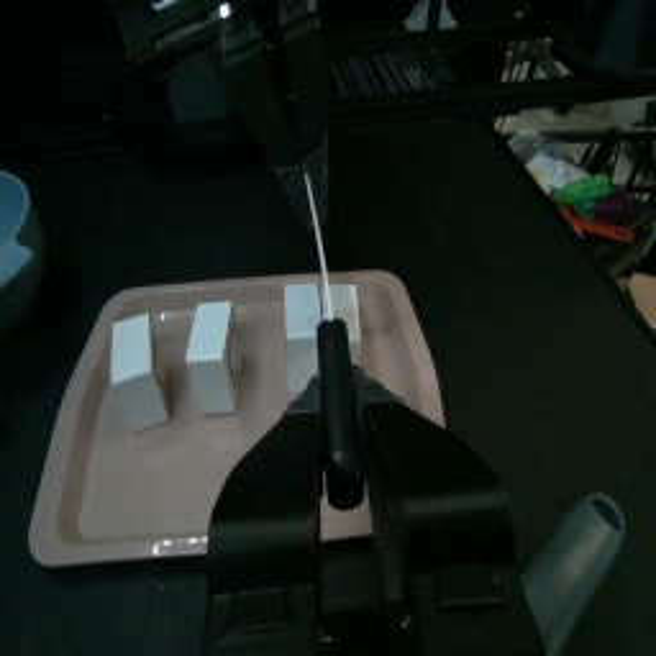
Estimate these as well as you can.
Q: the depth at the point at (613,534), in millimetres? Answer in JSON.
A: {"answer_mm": 165}
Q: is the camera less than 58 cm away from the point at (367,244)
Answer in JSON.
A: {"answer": true}
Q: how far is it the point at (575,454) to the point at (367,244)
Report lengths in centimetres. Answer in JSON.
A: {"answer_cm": 18.7}
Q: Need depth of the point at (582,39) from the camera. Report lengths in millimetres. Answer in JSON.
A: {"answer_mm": 508}
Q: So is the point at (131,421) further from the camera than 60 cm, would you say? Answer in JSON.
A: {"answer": false}
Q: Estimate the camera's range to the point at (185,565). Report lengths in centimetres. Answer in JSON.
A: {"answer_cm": 20.2}
